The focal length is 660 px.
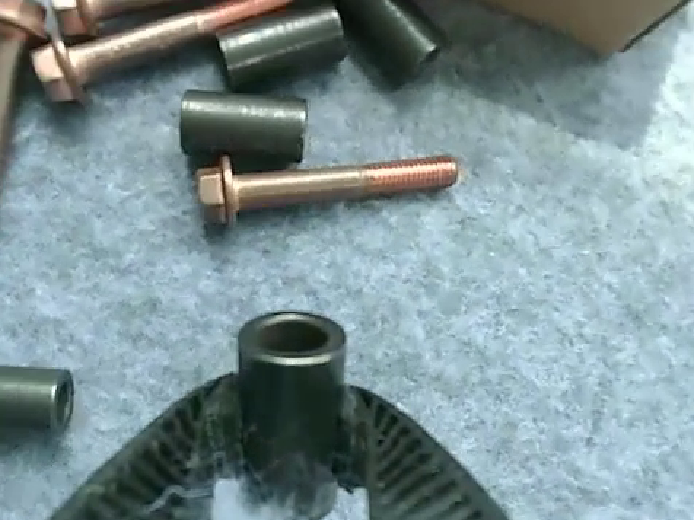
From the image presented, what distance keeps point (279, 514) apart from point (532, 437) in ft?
0.354

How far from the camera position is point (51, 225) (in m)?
0.184

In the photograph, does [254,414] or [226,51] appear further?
[226,51]

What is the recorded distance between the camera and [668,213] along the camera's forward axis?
0.208 meters

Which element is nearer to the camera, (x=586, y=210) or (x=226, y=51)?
(x=226, y=51)

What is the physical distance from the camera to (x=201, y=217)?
18.9 centimetres

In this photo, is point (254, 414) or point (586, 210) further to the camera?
point (586, 210)

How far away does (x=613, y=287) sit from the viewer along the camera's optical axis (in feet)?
0.667

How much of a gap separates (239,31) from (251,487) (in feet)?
0.413

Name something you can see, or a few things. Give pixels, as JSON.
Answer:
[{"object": "upright black sleeve", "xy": [290, 359]}]

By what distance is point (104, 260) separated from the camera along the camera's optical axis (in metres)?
0.185

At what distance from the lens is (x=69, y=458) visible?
178mm

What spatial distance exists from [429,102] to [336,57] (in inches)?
1.26

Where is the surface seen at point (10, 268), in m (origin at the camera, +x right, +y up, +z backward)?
(-0.093, -0.002, -0.181)

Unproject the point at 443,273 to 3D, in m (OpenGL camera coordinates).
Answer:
(0.029, -0.004, -0.197)

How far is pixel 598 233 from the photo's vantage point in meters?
0.204

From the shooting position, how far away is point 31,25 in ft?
0.572

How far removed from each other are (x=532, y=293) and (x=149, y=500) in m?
0.140
